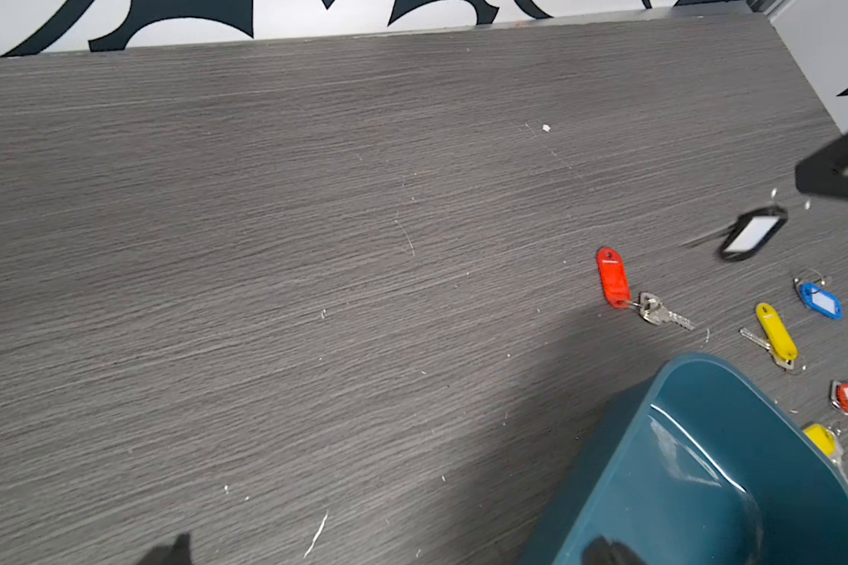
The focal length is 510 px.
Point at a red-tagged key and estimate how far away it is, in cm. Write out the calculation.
Pixel: (609, 262)
Opposite edges: (607, 248), (620, 308)
Apparent span = √((620 − 607)² + (308 − 248)²) = 61 px
Actual span ≈ 5.0 cm
Depth = focal length × actual span / apparent span = 510 × 5.0 / 61 = 41.8 cm
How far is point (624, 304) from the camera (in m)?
0.411
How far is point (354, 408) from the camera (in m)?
0.323
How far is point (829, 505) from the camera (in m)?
0.327
